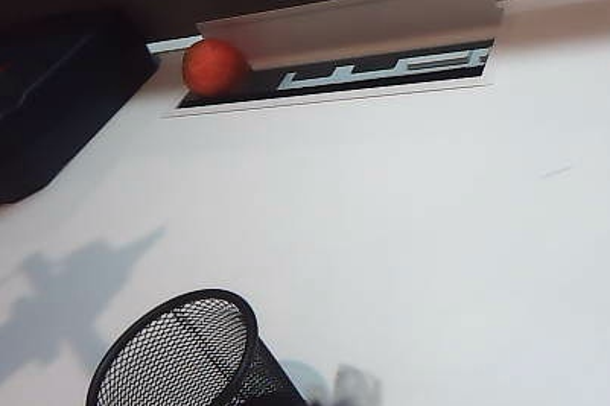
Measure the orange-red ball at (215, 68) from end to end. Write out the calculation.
Physical size ≈ 7.2 cm
Endpoints: (183, 68), (248, 68)
Size in the image = 248 - 183 = 65 px
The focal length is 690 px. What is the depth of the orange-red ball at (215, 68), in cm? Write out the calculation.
Depth = focal length · physical size / size in the image = 690 · 7.2 / 65 = 76.4 cm
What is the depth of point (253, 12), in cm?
83.1
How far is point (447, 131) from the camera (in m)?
0.588
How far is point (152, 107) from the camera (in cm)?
82.3
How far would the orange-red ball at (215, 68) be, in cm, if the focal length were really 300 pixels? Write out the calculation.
Depth = focal length · physical size / size in the image = 300 · 7.2 / 65 = 33.2 cm
